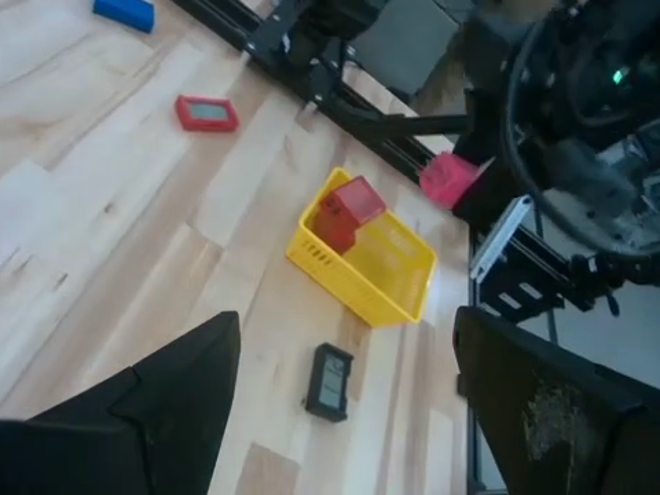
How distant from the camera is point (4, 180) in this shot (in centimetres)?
33.0

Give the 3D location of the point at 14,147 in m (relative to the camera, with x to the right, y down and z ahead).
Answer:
(-0.256, -0.081, 0.347)

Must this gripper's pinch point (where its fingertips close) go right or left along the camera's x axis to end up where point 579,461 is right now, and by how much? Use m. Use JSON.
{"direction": "right", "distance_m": 0.031}

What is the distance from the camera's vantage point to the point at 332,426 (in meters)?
0.390

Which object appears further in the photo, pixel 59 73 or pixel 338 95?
pixel 338 95

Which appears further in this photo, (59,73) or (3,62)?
(59,73)

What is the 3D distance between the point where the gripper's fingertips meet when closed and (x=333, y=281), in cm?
33.8

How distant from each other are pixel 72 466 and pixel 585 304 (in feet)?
2.843

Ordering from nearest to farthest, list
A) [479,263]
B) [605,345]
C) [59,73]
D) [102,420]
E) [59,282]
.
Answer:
[102,420]
[59,282]
[59,73]
[479,263]
[605,345]

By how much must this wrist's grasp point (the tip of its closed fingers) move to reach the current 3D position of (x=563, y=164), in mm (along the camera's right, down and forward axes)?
(129, -68, 153)

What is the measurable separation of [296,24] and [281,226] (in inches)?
11.21

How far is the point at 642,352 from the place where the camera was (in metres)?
2.873

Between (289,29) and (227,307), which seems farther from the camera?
(289,29)

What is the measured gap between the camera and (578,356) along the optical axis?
80 mm

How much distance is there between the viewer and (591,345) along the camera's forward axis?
2540mm

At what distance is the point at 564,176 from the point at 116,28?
18.81 inches

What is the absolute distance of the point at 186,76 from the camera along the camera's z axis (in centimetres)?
50.9

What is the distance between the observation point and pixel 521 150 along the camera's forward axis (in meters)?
0.293

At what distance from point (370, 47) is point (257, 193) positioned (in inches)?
101.09

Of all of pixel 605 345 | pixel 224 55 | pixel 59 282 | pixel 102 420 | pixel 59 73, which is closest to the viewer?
pixel 102 420

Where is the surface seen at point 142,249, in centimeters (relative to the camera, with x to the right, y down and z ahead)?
(-15.9, 0.2, 36.9)

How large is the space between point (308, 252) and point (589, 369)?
14.37 inches

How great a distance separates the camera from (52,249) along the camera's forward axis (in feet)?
1.070

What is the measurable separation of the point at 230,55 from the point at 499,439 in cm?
59.3

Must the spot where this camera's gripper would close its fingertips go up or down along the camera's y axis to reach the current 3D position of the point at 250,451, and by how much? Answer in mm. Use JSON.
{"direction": "down", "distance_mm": 137}

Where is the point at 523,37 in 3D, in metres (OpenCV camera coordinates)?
(0.113, -0.123, 0.265)

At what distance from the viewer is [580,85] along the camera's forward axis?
280 millimetres
